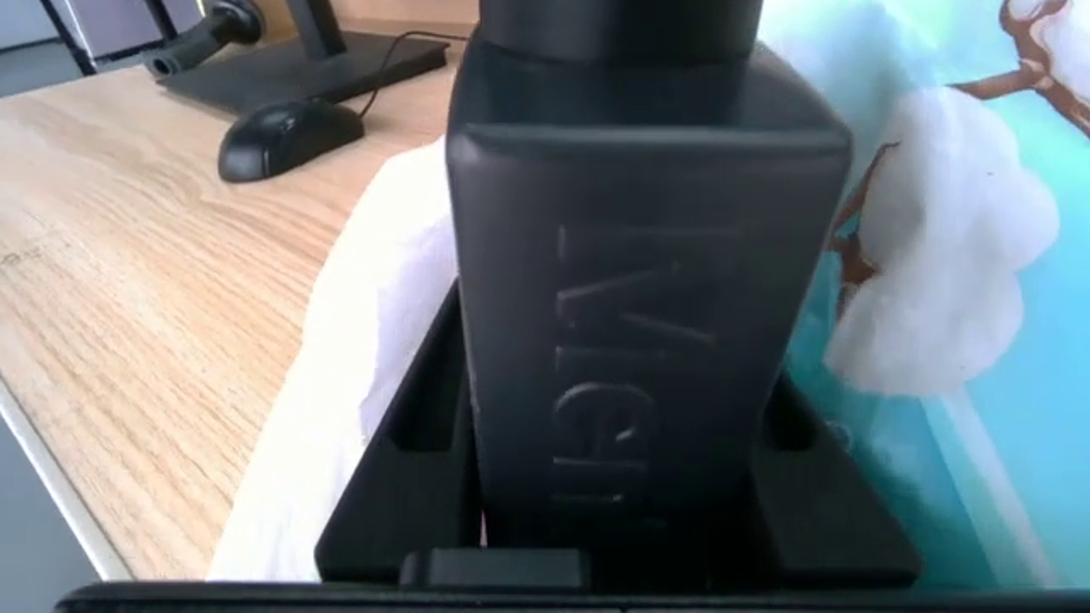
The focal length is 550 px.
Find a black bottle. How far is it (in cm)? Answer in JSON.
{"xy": [649, 150], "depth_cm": 4.7}
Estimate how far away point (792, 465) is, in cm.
7.8
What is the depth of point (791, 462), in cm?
7.8
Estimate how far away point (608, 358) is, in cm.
6.0
